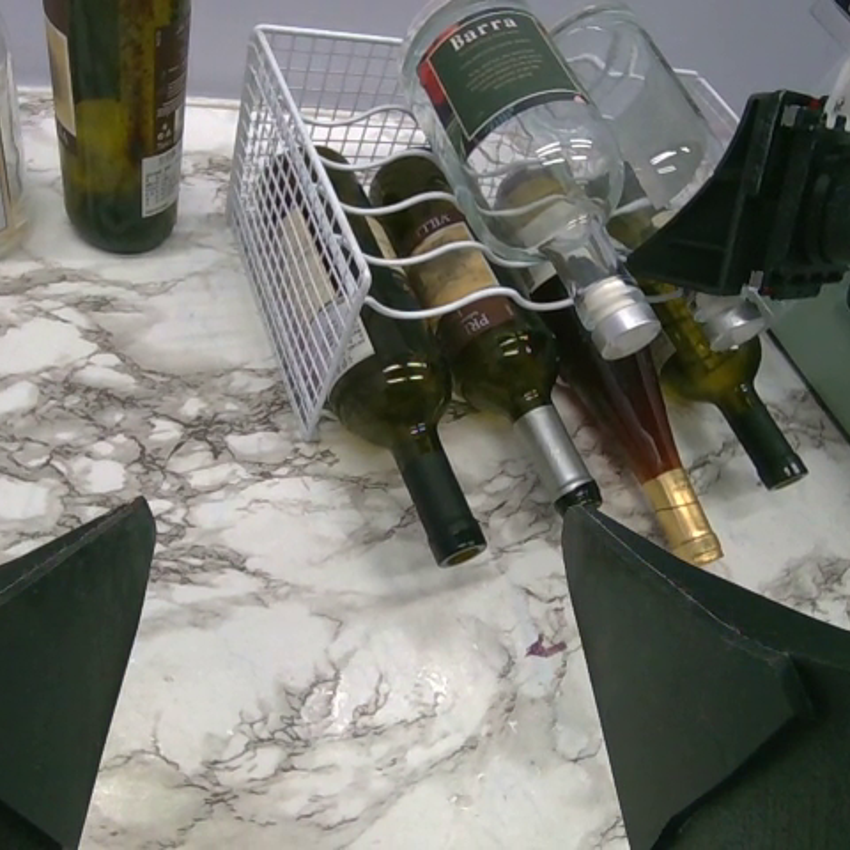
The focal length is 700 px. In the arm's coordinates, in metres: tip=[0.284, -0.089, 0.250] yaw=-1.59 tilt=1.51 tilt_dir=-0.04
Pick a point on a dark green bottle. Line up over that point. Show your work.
Dark green bottle: at (117, 52)
Where the gripper would land: (238, 750)
Error right in the picture ≈ -0.119 m
Error up in the picture ≈ 0.302 m
Picture right, in the arm's axes = (cos(yaw), sin(yaw)) = (cos(-1.59), sin(-1.59)) = (-0.019, -1.000)
Picture up, in the arm's axes = (-sin(yaw), cos(yaw)) = (1.000, -0.019)
Move = error right · picture right + error up · picture up = -0.119 · (-0.019, -1.000) + 0.302 · (1.000, -0.019) = (0.304, 0.113) m
New position = tip + move = (0.284, -0.089) + (0.304, 0.113) = (0.588, 0.024) m
Distance to move = √(0.304² + 0.113²) = 0.324 m
Already lined up (within 0.02 m)? 0.324 ≥ 0.02, so no
